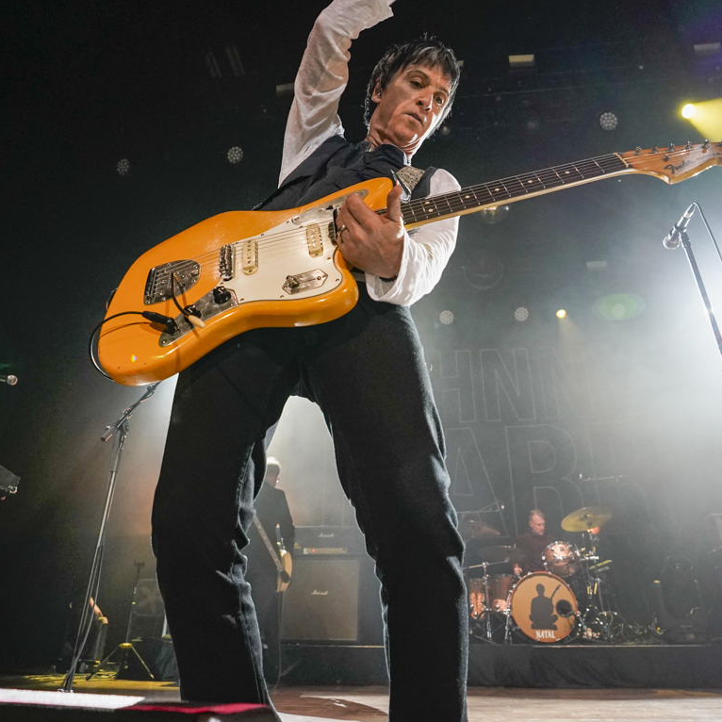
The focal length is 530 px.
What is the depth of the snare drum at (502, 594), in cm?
534.8
